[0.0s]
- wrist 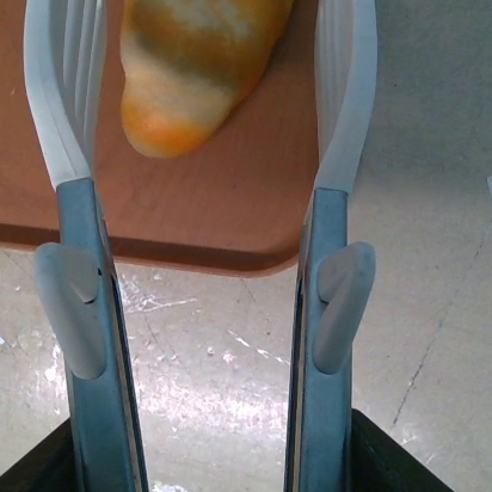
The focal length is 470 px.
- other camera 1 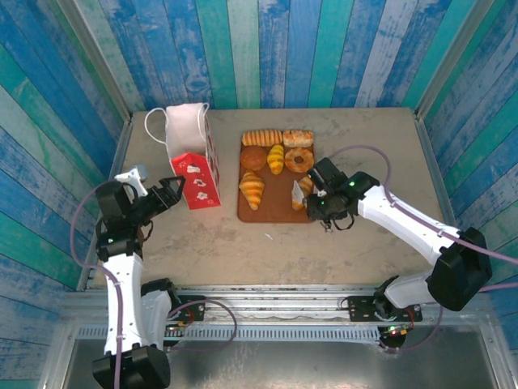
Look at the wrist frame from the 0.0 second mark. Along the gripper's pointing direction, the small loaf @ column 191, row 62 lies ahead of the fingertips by 4.2 in.
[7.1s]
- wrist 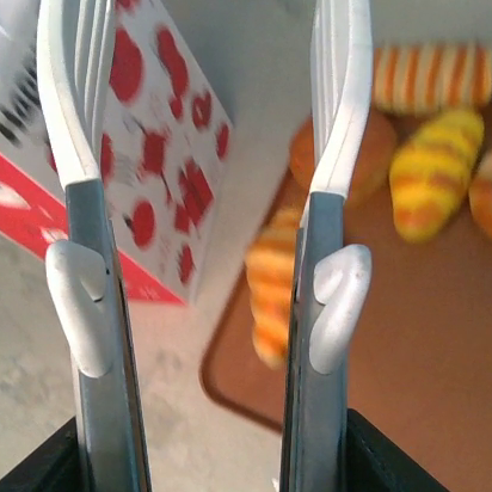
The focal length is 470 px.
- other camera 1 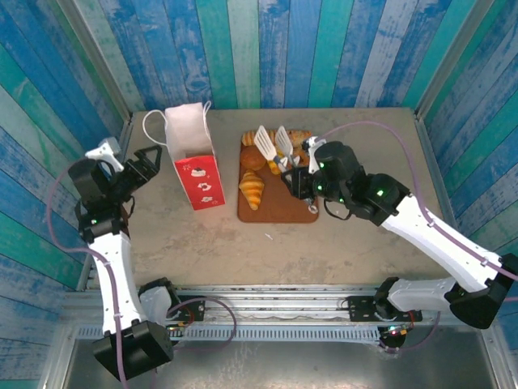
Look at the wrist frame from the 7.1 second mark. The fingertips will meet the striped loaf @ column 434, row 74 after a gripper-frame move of 7.3 in to the right, 1.6 in up and 14.3 in forward.
